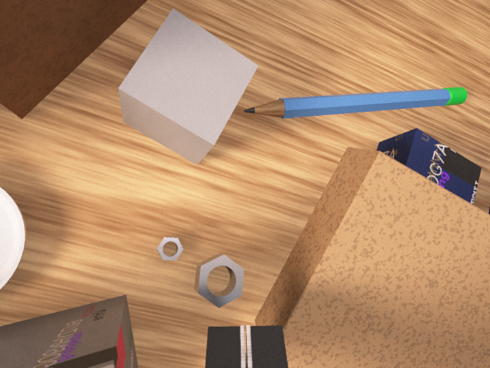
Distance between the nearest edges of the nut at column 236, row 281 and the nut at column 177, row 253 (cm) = 0.9
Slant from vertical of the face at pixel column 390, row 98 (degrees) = 90
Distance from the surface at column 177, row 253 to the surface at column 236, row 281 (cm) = 2.8
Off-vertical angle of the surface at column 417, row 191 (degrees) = 71
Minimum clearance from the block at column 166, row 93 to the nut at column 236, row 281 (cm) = 4.2
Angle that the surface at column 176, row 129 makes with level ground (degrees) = 90
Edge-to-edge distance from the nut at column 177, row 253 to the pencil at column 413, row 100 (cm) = 6.7
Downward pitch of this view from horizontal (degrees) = 71
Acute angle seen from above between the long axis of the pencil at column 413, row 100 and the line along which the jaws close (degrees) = 10
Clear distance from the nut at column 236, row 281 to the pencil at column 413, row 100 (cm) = 6.8
